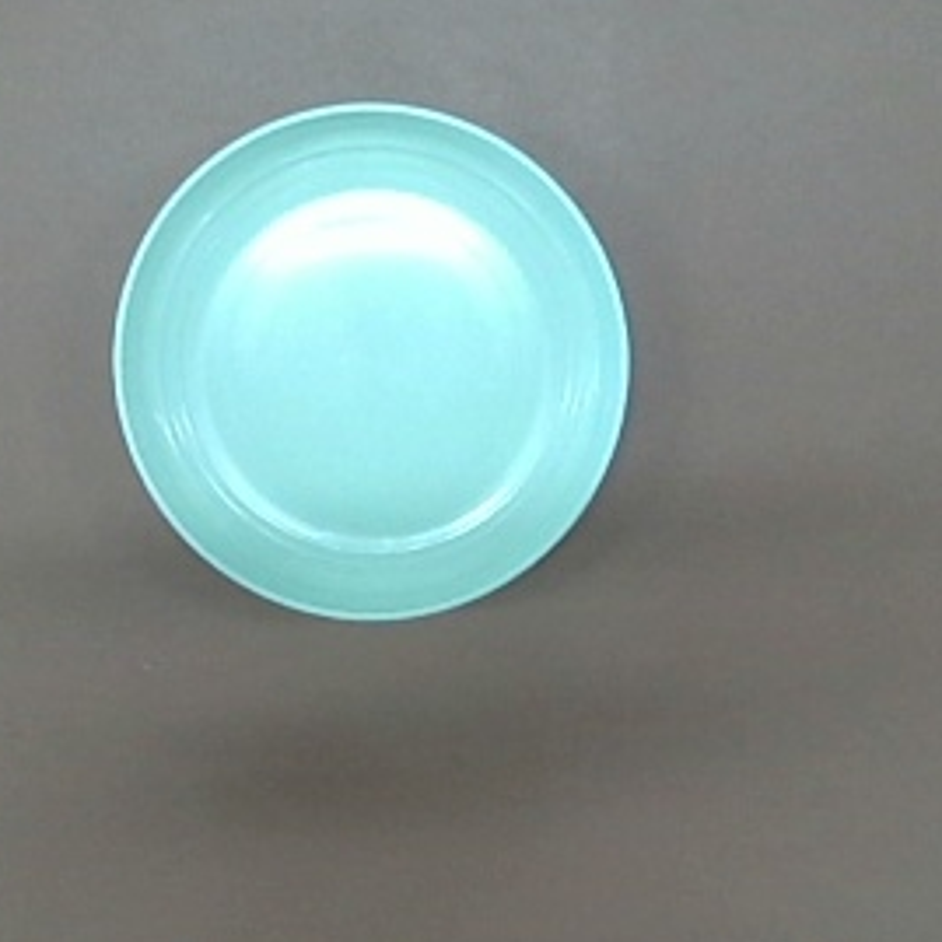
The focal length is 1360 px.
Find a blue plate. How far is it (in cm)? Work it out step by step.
Location: (369, 323)
Edge pixels: (372, 106), (372, 618)
Apparent span = 618 - 106 = 512 px
Real span ~ 19.6 cm
Distance from the camera = focal length * real span / apparent span = 1360 * 19.6 / 512 = 52.1 cm
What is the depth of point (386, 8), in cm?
51.8
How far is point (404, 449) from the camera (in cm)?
54.4
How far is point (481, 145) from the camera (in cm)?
50.3
